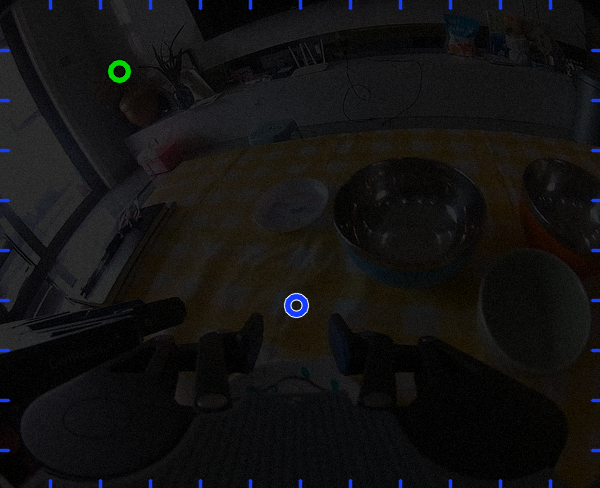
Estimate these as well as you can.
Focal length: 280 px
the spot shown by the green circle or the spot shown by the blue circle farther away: The spot shown by the green circle.
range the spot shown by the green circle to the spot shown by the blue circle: 253.2 centimetres.
